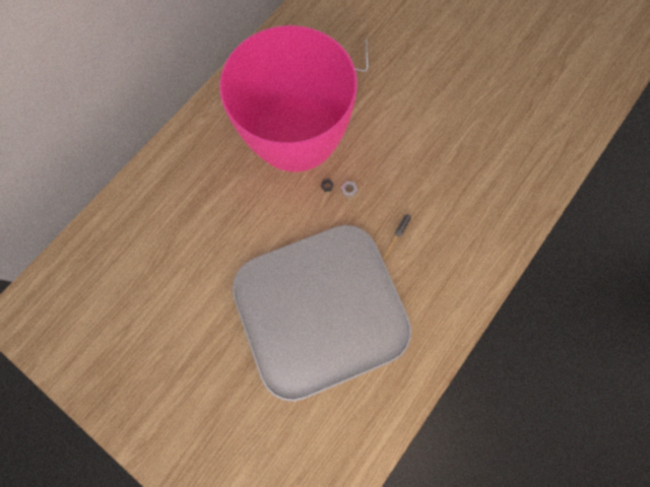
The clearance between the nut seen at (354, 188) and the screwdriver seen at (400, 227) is 11.6cm.
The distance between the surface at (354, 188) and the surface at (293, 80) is 28.8cm.
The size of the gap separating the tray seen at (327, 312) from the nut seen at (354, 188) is 7.0cm.
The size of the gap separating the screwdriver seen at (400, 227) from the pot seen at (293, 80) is 20.8cm.
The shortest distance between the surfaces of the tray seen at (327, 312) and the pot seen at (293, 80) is 14.2cm.
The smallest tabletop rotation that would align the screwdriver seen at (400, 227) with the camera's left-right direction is 59°.
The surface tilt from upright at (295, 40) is 4°.
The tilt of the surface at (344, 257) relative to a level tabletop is 0°.
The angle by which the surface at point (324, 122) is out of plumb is 90°.
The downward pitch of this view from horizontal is 75°.
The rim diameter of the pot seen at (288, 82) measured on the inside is 25.0cm.
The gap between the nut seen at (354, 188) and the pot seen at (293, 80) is 6.6cm.
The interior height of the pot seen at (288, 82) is 18.2cm.
